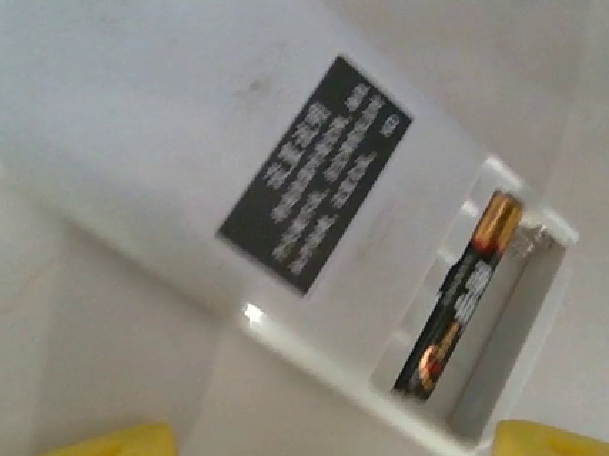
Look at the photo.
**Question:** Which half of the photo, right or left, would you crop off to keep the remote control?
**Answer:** Right

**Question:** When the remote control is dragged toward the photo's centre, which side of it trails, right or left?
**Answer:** Left

